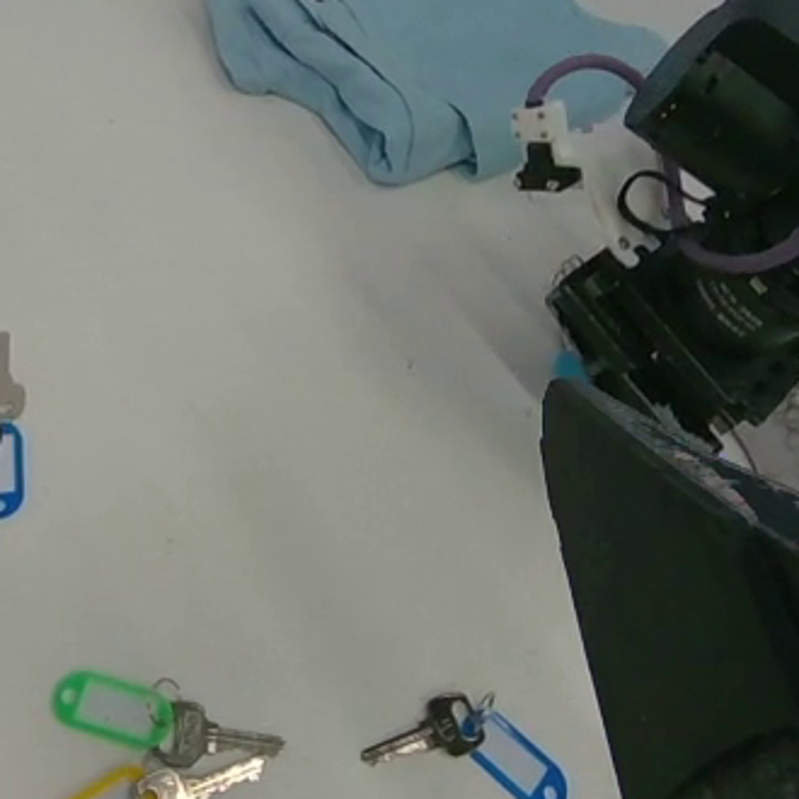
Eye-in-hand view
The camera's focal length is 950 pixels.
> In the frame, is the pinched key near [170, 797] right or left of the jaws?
left
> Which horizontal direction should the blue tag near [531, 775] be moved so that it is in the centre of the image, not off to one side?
left
